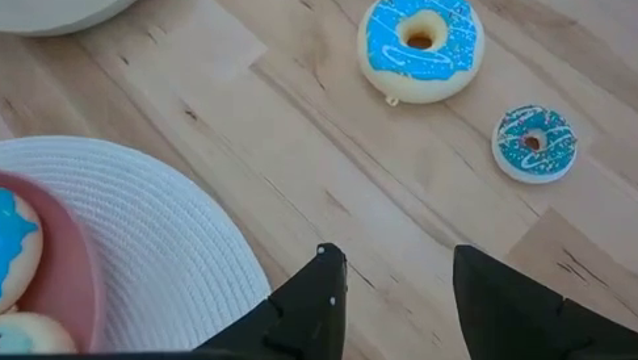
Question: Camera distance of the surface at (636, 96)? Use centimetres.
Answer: ~25.6 cm

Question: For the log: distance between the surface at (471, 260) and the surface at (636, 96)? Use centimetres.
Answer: ~24.7 cm

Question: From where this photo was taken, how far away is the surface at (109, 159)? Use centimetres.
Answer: ~30.4 cm

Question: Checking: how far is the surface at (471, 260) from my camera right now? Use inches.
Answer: ~3.6 in

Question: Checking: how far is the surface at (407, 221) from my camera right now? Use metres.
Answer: ~0.256 m

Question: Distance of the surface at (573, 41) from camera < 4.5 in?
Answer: no

